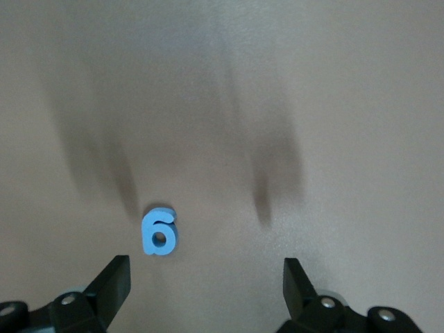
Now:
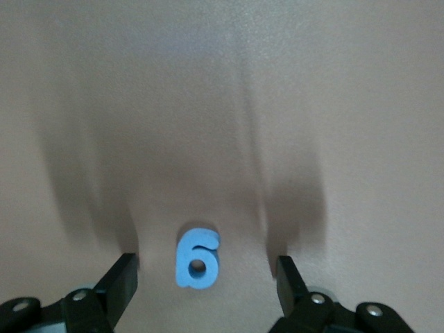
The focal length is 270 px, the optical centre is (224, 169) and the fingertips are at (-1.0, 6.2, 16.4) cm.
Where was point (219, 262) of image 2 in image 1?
[177, 232]
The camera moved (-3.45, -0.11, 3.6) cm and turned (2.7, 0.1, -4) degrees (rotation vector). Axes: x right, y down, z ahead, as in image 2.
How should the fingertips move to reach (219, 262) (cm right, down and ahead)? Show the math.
In image 1: (177, 232)
Lens distortion: small
With the camera's turn undone = (177, 232) rotated by (-2.7, -0.1, 4) degrees = (171, 242)
Shift in x = 171 - 219 = -48 px
Pixels from centre = 171 - 224 = -53 px
Depth = (focal length * move right - pixels from centre * move ahead) / shift = (270 * (-3.45) - (-53) * 3.6) / (-48) = (-931.5 - (-190.8)) / (-48) = -740.7 / (-48) = 15.4 cm
Right of the camera = (x - centre x) * depth / focal length = (219 - 224) * 15.4 / 270 = -0.3 cm
Down from the camera = (y - centre y) * depth / focal length = (262 - 169) * 15.4 / 270 = 5.3 cm
From the fingertips = (right, down, depth) - fingertips = (-0.3, 5.3, 15.4) - (-1.0, 6.2, 16.4) = (0.7, -0.9, -1.0) cm
Would closing now pinch that exact spot? yes
